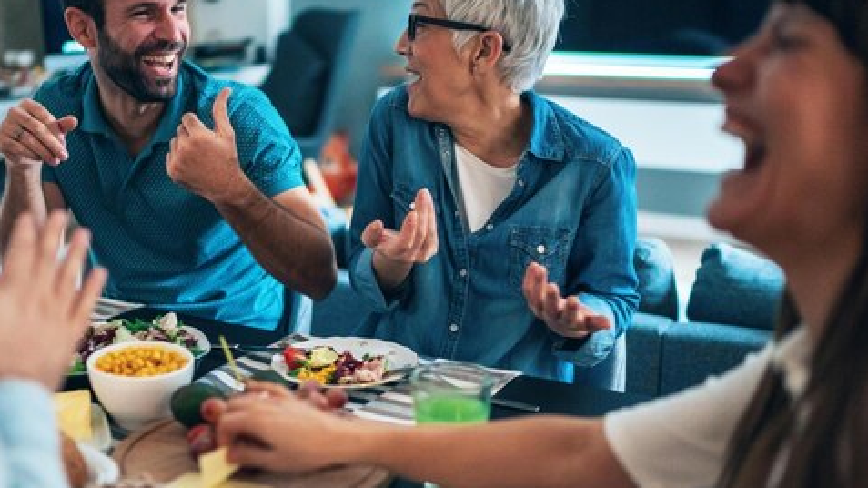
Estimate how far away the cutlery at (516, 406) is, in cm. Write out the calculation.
Edge pixels: (490, 403), (540, 412)
True size ≈ 6.9 cm
Apparent size = √((540 − 490)² + (412 − 403)²) = 51 px
Focal length ≈ 1030 px
Distance from the camera = focal length × true size / apparent size = 1030 × 6.9 / 51 = 139.4 cm
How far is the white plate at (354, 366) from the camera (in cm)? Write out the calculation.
Edge pixels: (270, 362), (419, 362)
True size ≈ 23.3 cm
Apparent size = 419 − 270 = 149 px
Distance from the camera = focal length × true size / apparent size = 1030 × 23.3 / 149 = 161.1 cm
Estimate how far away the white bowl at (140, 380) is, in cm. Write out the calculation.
Edge pixels: (87, 375), (193, 375)
True size ≈ 14.1 cm
Apparent size = 193 − 87 = 106 px
Distance from the camera = focal length × true size / apparent size = 1030 × 14.1 / 106 = 137.0 cm
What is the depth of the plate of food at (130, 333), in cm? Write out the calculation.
Edge pixels: (76, 358), (209, 342)
True size ≈ 21.6 cm
Apparent size = √((209 − 76)² + (358 − 342)²) = 134 px
Distance from the camera = focal length × true size / apparent size = 1030 × 21.6 / 134 = 166.0 cm
